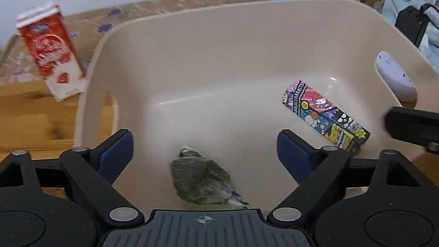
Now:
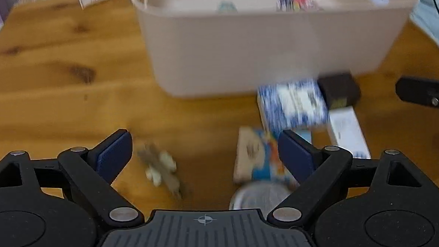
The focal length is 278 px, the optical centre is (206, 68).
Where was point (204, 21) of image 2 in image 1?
hidden
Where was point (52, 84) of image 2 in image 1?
hidden
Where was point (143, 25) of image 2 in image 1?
hidden
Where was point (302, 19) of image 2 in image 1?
hidden
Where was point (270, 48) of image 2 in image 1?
hidden
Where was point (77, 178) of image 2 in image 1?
on the gripper
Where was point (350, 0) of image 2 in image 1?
[369, 89]
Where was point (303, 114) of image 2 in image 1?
out of view
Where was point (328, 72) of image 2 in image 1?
hidden
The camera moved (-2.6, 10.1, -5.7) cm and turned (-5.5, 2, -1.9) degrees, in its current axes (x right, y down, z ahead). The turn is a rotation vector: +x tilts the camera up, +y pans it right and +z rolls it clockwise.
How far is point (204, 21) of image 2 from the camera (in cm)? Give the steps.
Same point in image 1: hidden, so can't triangulate
Estimated depth ≈ 19.1 cm
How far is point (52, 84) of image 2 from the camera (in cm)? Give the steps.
Same point in image 1: hidden, so can't triangulate
Estimated depth ≈ 29.6 cm
